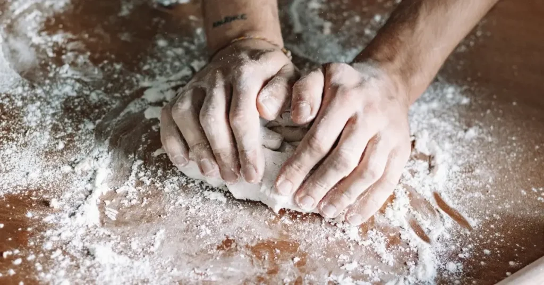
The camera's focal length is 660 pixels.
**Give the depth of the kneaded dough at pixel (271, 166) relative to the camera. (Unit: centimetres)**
57.1 centimeters.

